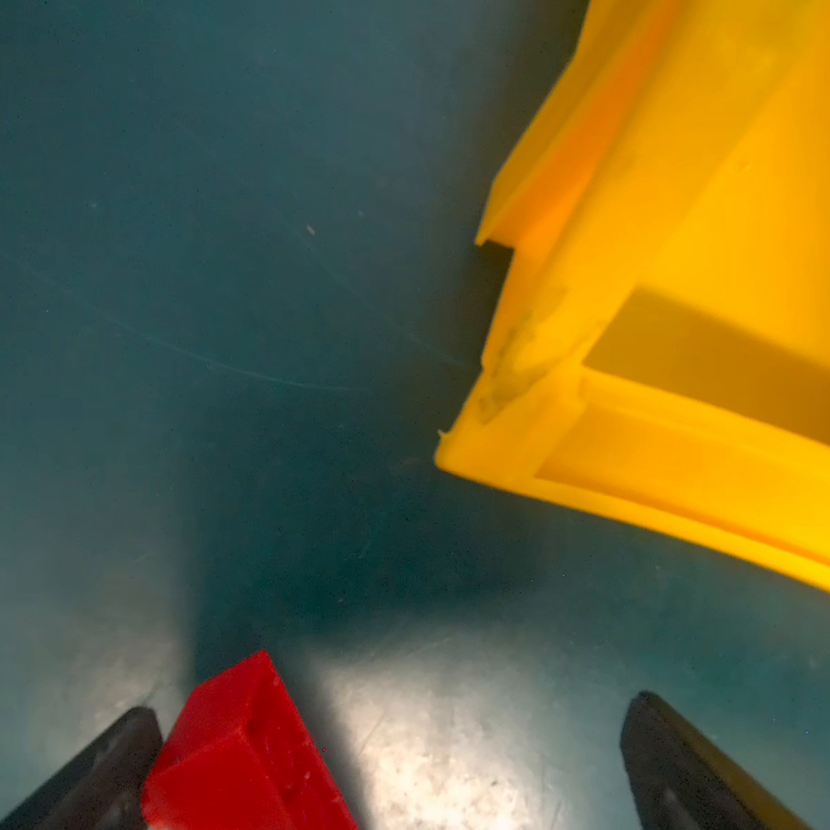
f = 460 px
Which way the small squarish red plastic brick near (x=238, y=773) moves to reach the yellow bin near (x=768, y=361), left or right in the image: right.
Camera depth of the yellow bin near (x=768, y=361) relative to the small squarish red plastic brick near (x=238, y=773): farther.
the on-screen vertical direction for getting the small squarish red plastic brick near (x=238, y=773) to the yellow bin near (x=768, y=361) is up
